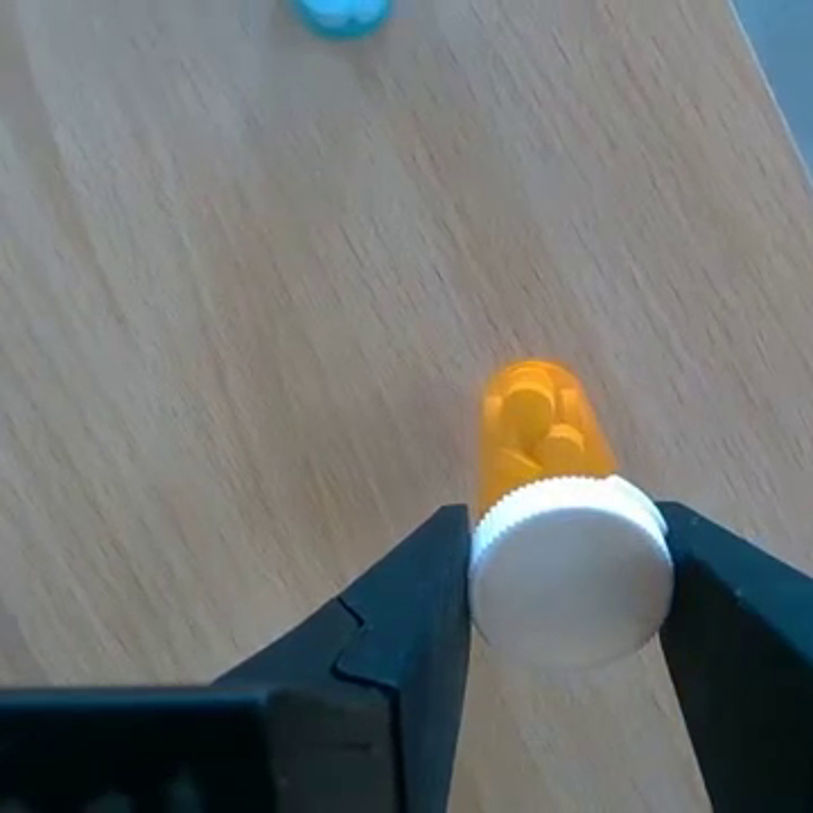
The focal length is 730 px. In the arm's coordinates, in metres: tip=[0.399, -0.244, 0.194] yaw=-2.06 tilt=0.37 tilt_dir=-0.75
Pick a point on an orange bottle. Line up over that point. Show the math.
Orange bottle: at (534, 430)
Spot straight below the gripper: (572, 533)
Offset right in the image: about -0.002 m
Offset up in the image: about 0.015 m
Image right, in the arm's axes = (cos(yaw), sin(yaw)) = (cos(-2.06), sin(-2.06)) = (-0.470, -0.883)
Image up, in the arm's axes = (-sin(yaw), cos(yaw)) = (0.883, -0.470)
Move = offset right * image right + offset up * image up = -0.002 * (-0.470, -0.883) + 0.015 * (0.883, -0.470) = (0.014, -0.005) m
Goal = tip + move = (0.399, -0.244) + (0.014, -0.005) = (0.413, -0.249) m
Distance to move = sqrt(0.014^2 + (-0.005)^2) = 0.015 m
Lined up to begin with (within 0.02 m)? 0.015 < 0.02, so yes
